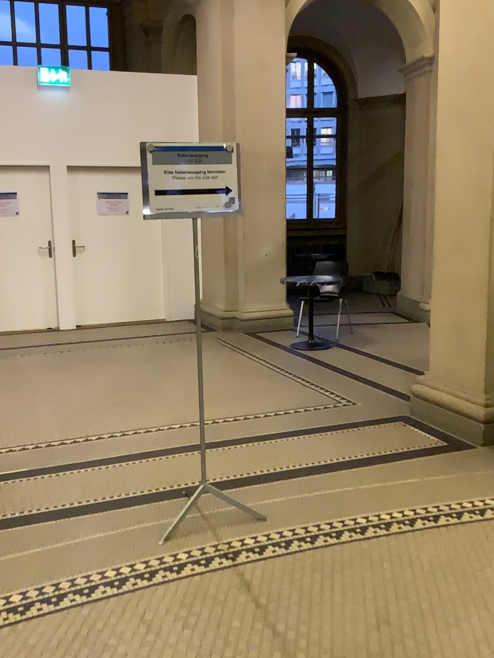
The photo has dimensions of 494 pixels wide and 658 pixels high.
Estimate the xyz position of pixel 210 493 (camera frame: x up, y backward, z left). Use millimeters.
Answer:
(-837, -3558, 189)

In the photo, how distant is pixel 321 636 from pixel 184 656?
1.54 feet

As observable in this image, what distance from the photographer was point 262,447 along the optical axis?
4214 mm

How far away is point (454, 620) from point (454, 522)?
79 centimetres

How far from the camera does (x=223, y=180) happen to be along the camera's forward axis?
10.1 feet

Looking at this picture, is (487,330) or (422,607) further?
(487,330)

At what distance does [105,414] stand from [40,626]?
2473mm

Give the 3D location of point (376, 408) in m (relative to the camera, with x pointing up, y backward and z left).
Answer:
(-0.55, -4.91, -0.91)

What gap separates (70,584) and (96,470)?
120 centimetres

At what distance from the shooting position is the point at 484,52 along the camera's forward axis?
402 cm

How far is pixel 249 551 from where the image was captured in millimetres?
2965

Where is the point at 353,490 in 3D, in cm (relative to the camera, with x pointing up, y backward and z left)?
(-82, -359, -54)

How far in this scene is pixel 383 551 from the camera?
297 centimetres

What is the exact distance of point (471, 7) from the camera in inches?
162

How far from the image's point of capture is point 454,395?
4484 mm

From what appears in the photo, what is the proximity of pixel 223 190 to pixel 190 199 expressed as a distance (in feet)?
0.52

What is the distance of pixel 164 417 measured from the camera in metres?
4.80

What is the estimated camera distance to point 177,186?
119 inches

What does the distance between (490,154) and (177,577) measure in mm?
2933
